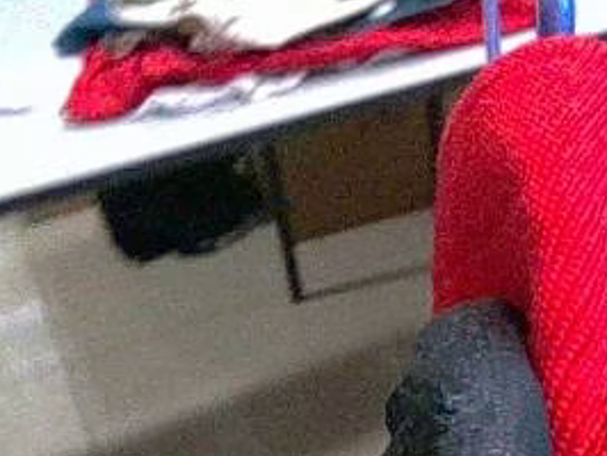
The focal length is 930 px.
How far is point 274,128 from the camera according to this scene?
0.845 m

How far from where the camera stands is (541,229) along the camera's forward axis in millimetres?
76

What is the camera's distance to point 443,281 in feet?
0.329

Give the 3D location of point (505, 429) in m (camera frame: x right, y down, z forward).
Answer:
(0.014, 0.015, 0.065)

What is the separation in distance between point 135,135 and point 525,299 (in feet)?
2.565

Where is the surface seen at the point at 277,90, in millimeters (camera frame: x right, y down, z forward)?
(-23, -128, 882)

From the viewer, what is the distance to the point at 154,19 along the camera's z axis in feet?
3.091

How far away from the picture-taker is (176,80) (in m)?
0.890

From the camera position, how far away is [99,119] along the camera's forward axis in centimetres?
86.8

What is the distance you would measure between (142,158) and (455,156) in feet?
2.379

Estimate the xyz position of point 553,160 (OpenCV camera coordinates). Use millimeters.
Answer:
(22, -6, 79)

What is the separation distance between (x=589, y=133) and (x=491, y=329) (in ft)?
0.066

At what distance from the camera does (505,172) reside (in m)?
0.083

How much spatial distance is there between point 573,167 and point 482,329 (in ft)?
0.054

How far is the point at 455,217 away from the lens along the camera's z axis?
0.094 metres

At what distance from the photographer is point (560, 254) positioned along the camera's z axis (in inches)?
2.92
